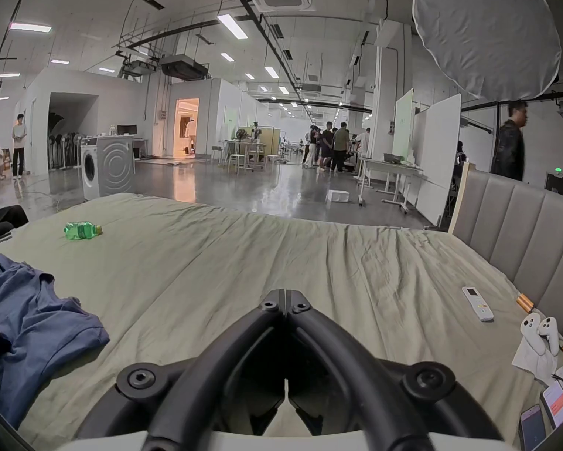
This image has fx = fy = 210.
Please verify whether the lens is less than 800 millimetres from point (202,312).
Yes.
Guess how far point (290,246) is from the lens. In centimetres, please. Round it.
69 centimetres.
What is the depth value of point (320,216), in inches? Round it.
101 inches.
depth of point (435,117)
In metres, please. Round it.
2.30 metres.
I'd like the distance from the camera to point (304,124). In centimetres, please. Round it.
671 centimetres.
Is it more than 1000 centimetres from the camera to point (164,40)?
No.
